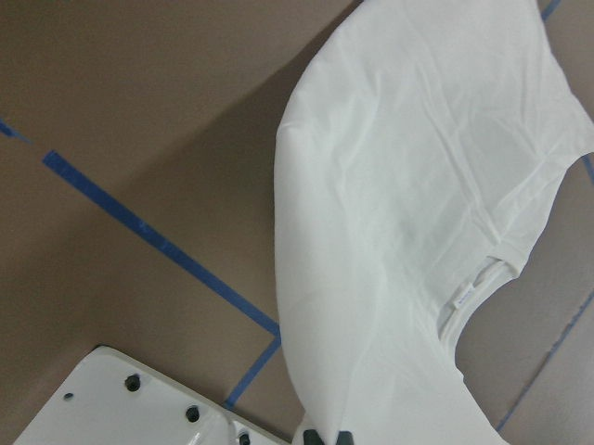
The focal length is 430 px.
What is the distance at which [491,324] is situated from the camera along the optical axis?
49.3cm

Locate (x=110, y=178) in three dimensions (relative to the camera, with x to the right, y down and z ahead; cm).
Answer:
(-12.0, -3.0, 27.7)

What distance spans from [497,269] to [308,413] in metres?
0.36

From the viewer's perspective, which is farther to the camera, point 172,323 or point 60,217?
point 172,323

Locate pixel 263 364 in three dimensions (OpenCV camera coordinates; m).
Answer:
(-0.028, 0.116, 0.358)

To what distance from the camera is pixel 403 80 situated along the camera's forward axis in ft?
1.16

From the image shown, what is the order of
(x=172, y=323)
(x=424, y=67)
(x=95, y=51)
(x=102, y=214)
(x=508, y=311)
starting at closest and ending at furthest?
(x=95, y=51)
(x=102, y=214)
(x=172, y=323)
(x=424, y=67)
(x=508, y=311)

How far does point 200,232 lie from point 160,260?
0.04 meters

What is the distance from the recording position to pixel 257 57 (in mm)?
303

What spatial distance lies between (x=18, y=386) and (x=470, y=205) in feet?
1.30

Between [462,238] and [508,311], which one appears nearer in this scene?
[462,238]

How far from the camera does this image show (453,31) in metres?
0.37

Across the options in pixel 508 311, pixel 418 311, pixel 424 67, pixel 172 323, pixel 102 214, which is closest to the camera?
pixel 102 214

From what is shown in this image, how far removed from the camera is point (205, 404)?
12.90 inches

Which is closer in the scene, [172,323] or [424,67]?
[172,323]

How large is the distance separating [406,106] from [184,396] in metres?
0.29

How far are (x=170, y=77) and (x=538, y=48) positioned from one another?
1.172 ft

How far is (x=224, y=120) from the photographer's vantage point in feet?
0.99

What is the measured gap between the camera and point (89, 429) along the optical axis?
29.0cm

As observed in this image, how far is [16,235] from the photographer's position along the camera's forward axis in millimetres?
261

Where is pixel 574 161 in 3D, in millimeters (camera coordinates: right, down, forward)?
(309, -71, 481)

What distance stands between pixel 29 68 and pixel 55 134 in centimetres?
3.9

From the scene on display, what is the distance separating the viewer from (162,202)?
11.63 inches
